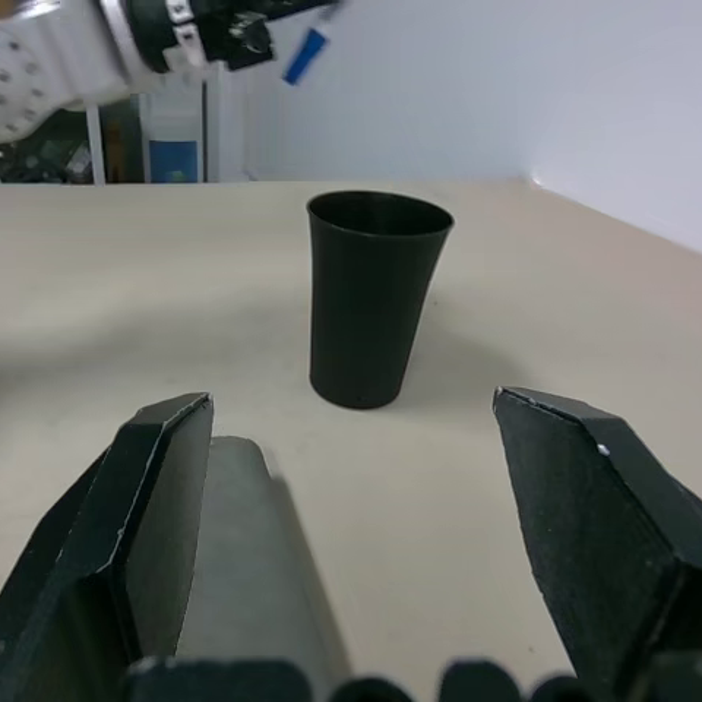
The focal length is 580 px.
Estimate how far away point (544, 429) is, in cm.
8.5
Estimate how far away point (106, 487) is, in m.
0.069
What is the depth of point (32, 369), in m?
0.357
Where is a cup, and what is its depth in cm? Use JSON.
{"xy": [378, 299], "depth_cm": 30.6}
